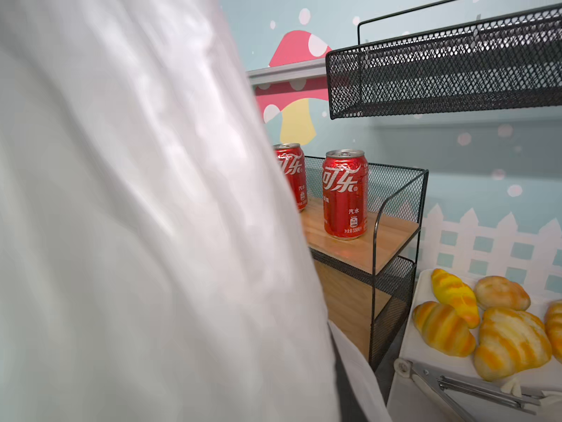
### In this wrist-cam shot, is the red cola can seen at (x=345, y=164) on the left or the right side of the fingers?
For alignment with the red cola can seen at (x=345, y=164), the direction of travel is right.

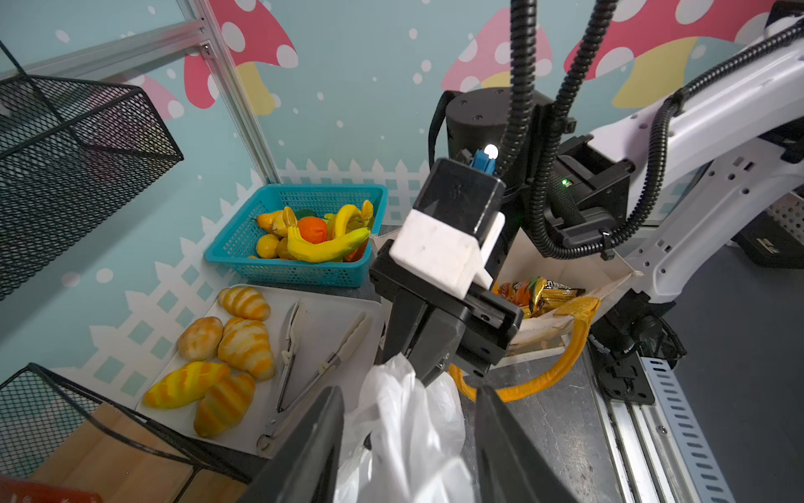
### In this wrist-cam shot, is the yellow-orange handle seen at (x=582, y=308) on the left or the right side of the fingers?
For alignment with the yellow-orange handle seen at (x=582, y=308), the direction of travel is right.

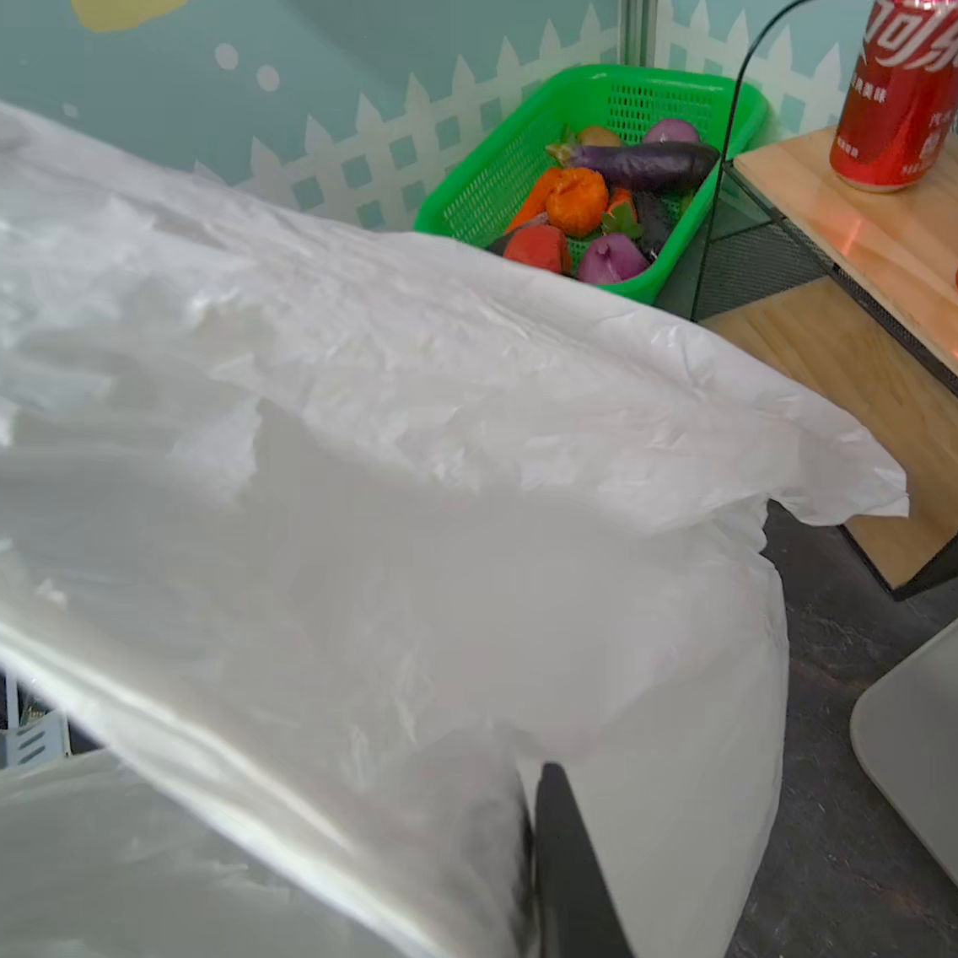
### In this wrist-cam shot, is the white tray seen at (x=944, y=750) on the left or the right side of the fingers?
For alignment with the white tray seen at (x=944, y=750), the direction of travel is right.

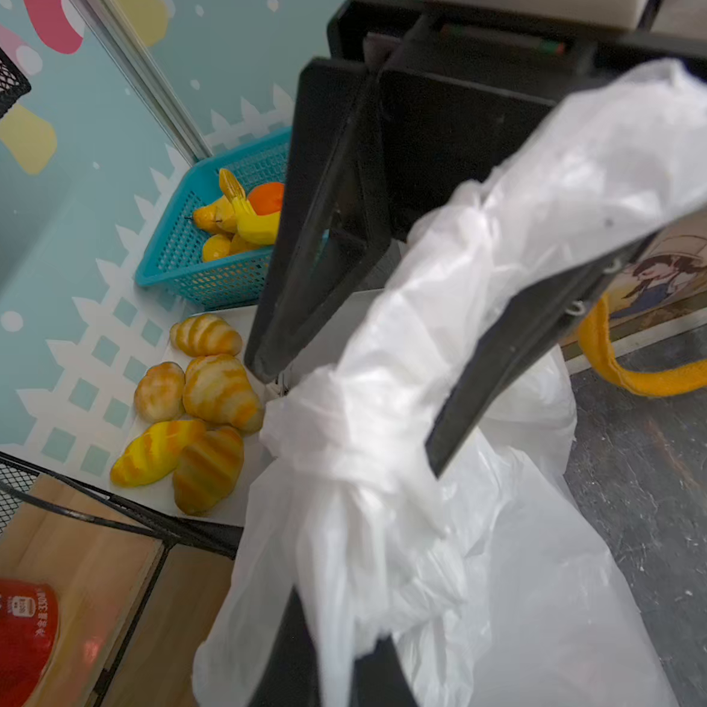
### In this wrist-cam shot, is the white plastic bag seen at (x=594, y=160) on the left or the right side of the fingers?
For alignment with the white plastic bag seen at (x=594, y=160), the direction of travel is right.

